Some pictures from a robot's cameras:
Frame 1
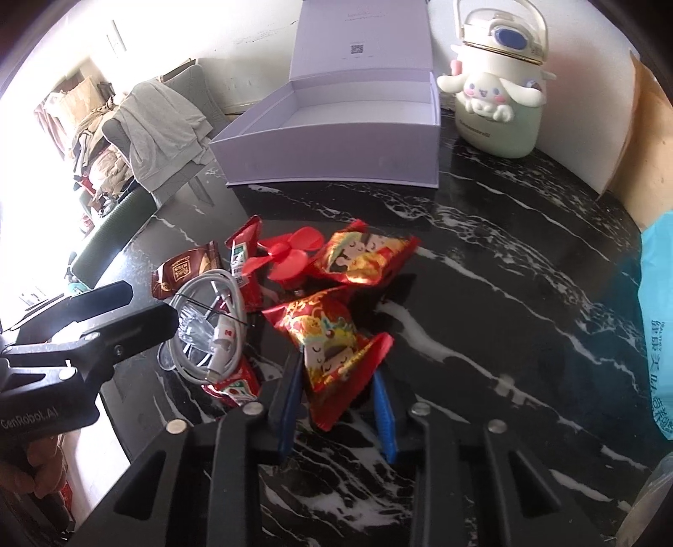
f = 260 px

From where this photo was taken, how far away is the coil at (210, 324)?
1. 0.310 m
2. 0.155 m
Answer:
2
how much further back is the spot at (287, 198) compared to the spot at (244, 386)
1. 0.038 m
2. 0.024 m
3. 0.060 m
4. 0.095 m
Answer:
4
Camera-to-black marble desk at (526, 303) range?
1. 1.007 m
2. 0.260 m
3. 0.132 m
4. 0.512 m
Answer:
3
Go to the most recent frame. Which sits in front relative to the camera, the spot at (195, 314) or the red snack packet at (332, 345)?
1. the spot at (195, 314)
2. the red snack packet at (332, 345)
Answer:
2
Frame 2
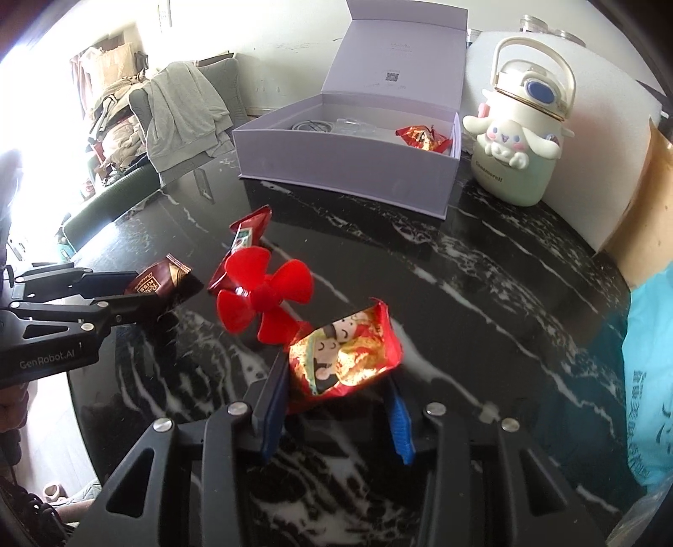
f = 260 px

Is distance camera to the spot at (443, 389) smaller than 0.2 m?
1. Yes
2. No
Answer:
1
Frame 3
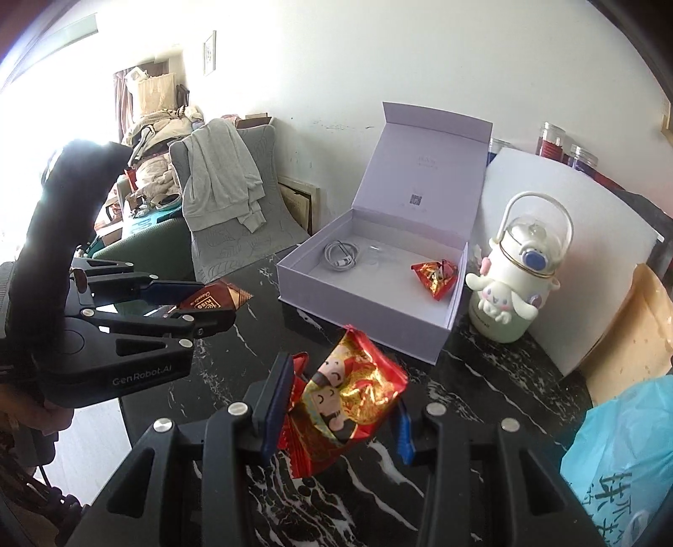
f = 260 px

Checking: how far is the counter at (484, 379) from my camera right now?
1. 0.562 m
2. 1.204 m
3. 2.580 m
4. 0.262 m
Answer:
4
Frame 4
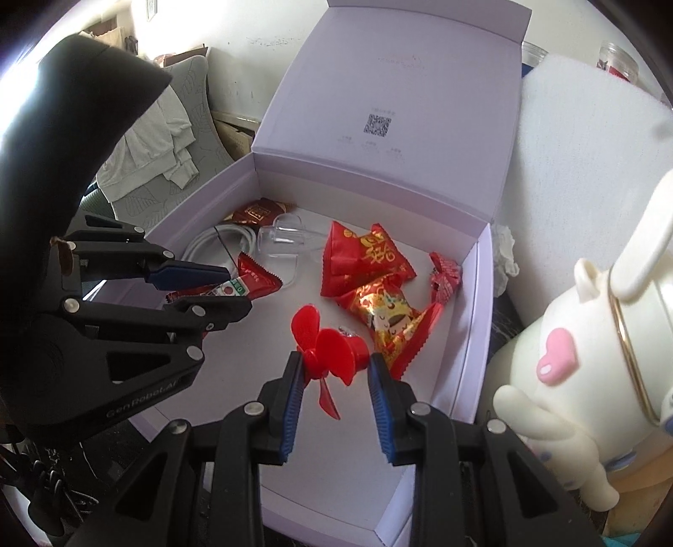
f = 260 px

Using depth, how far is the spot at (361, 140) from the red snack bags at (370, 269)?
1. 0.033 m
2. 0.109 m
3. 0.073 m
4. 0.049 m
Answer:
2
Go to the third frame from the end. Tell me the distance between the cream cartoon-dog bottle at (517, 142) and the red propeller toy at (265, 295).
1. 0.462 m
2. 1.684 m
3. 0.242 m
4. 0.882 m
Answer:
3
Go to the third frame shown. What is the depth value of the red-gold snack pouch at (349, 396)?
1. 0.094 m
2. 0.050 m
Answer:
1
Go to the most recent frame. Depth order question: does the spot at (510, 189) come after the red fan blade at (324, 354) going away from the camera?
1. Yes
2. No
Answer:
1
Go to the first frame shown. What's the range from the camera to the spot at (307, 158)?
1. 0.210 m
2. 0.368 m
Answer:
1
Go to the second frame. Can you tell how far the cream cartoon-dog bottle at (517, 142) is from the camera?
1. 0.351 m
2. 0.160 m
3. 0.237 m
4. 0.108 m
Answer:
2
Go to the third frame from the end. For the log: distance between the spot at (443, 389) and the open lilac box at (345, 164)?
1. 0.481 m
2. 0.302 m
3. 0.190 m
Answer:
3
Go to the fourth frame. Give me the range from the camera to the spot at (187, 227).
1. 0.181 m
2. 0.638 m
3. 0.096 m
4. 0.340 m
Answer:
1
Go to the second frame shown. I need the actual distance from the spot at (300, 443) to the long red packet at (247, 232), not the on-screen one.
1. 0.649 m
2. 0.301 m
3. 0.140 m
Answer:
3
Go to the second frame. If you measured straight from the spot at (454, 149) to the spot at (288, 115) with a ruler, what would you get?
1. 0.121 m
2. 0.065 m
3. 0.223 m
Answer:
3
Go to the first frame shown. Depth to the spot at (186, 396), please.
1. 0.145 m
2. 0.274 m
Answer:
1
